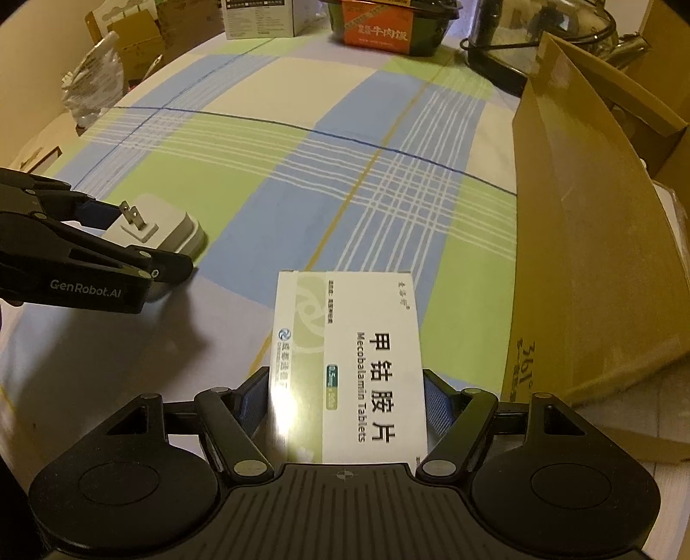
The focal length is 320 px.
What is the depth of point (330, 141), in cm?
26.3
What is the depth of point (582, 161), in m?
0.118
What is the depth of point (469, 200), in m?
0.234
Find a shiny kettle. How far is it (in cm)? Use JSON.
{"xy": [501, 43], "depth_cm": 29.7}
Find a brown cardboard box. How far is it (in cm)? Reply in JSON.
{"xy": [602, 298], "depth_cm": 9.0}
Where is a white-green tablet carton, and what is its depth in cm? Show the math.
Position in the image: (346, 391)
Edges: (270, 369), (422, 372)
Size in the image = √((422 − 270)² + (372 − 369)²) = 152 px
Real size ≈ 6.3 cm
Depth = focal length × real size ÷ size in the image = 320 × 6.3 ÷ 152 = 13.3 cm
